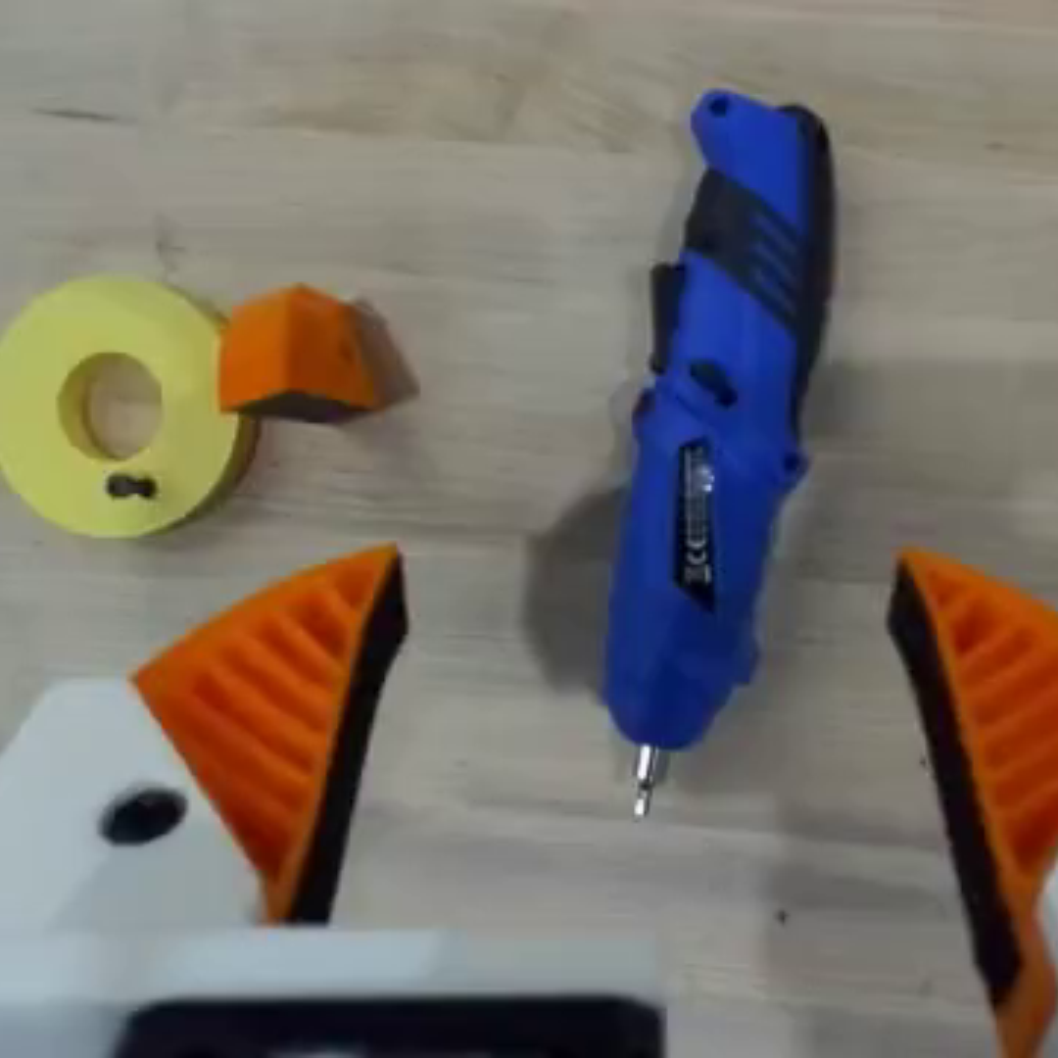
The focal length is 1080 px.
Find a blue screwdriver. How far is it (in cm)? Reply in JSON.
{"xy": [742, 295], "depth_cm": 32.5}
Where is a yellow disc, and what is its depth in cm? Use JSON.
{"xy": [101, 312], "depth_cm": 36.3}
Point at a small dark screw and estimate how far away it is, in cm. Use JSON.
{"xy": [121, 483], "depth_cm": 35.8}
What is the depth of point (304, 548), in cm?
37.7
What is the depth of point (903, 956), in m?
0.371
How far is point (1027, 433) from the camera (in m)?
0.360
